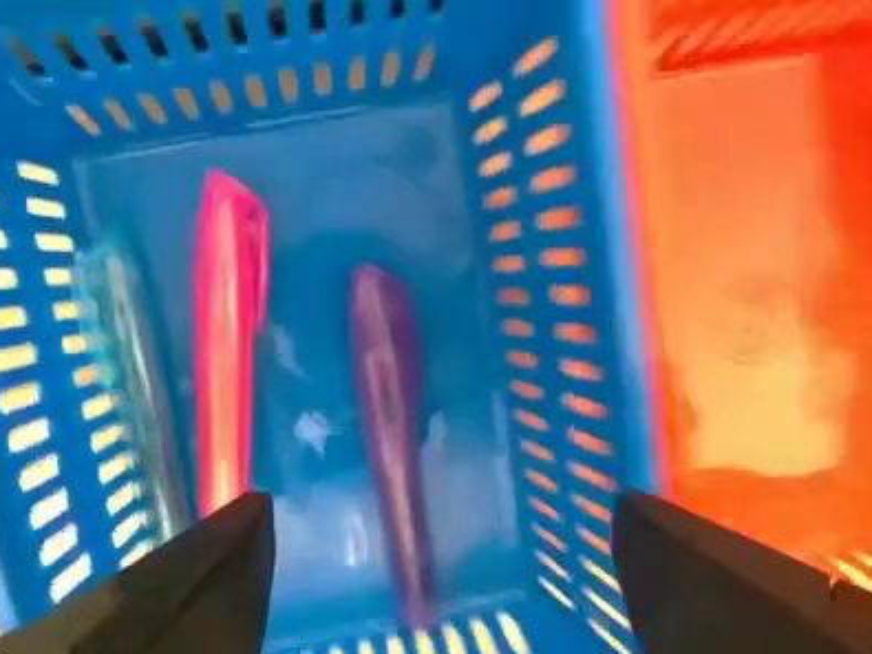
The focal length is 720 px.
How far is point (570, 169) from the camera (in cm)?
12.2
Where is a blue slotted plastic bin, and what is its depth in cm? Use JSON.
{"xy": [407, 118], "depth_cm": 16.1}
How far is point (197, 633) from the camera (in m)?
0.074
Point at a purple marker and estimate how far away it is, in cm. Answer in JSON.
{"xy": [387, 354], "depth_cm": 16.4}
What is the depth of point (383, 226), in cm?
16.5
